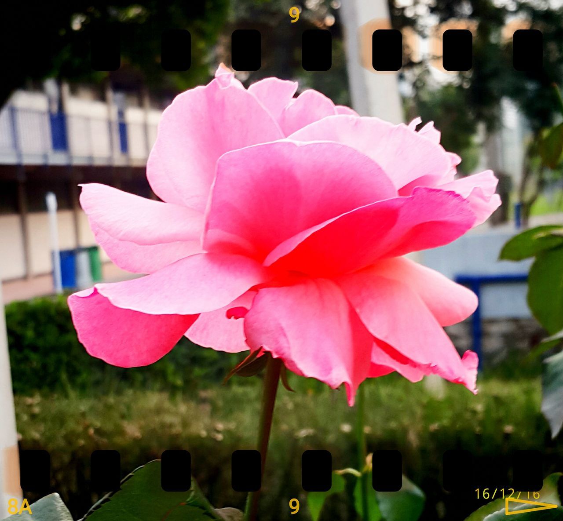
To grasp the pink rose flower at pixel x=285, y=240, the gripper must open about 10.1 centimetres.
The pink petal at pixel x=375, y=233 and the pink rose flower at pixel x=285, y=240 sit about 2.4 centimetres from each other.
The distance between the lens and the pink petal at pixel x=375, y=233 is 22.8 centimetres.
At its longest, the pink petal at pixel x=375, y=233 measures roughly 5.4 centimetres.
